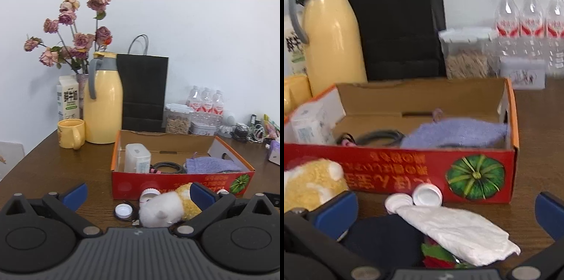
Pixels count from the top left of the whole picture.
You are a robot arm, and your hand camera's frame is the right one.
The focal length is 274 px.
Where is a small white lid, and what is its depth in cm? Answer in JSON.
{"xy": [427, 194], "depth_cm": 28.0}
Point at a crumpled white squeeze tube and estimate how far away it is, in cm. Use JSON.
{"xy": [458, 229], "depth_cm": 20.7}
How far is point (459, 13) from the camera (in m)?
0.682
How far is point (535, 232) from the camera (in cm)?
24.5
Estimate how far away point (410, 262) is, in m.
0.202
